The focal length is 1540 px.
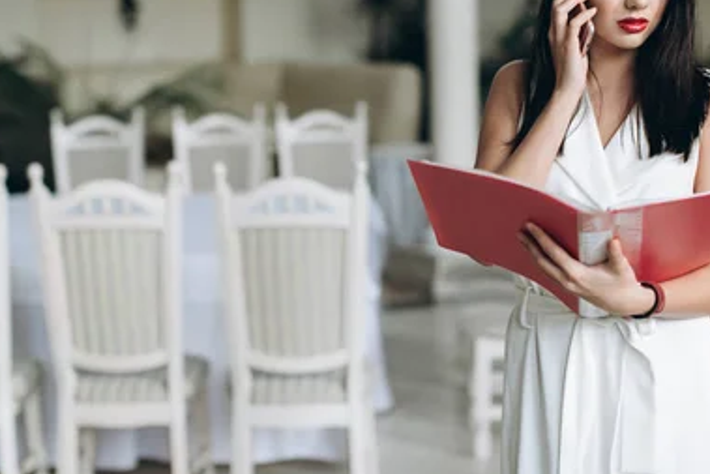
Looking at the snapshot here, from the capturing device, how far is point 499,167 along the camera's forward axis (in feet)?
7.07

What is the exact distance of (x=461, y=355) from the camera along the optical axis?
6.37m

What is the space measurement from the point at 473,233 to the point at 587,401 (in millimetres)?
291

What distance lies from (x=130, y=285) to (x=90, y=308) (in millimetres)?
127

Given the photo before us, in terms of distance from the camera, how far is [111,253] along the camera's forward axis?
419cm

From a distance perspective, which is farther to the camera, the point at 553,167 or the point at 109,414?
the point at 109,414

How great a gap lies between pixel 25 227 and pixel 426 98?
5961 millimetres

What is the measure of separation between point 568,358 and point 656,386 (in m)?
0.13

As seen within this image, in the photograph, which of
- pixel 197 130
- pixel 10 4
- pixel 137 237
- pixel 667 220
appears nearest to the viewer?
pixel 667 220

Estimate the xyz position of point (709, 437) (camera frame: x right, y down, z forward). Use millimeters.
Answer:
(496, 281, 2146)

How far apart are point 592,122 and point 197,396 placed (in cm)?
280

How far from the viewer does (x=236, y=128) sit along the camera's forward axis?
6.73 m

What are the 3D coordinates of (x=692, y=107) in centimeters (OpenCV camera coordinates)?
(46, -18, 208)

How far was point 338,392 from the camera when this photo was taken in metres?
4.26

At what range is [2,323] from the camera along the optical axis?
4.25 meters

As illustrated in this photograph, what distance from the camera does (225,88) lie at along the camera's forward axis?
10467 millimetres

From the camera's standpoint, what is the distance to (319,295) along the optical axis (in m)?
4.20

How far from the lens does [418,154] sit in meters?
9.36

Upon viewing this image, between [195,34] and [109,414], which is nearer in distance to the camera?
[109,414]

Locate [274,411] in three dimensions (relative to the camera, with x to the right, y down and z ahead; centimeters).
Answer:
(-22, 48, 426)

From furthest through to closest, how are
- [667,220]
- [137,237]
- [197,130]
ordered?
[197,130] → [137,237] → [667,220]

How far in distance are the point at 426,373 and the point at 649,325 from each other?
414 cm

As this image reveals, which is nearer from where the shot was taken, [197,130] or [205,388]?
[205,388]
